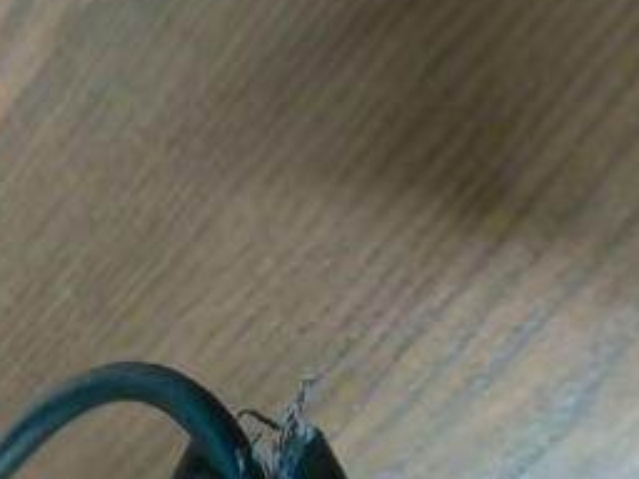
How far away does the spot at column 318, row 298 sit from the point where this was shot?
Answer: Roughly 0.198 m.
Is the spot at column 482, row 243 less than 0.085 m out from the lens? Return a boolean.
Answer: False
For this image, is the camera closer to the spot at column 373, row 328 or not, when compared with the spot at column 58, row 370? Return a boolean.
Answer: True
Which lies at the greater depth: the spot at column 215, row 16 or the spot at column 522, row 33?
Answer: The spot at column 215, row 16.
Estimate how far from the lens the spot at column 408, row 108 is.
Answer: Roughly 0.189 m.
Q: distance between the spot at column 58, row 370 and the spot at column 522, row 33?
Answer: Roughly 0.152 m.
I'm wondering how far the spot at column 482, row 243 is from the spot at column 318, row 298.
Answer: Roughly 0.041 m.
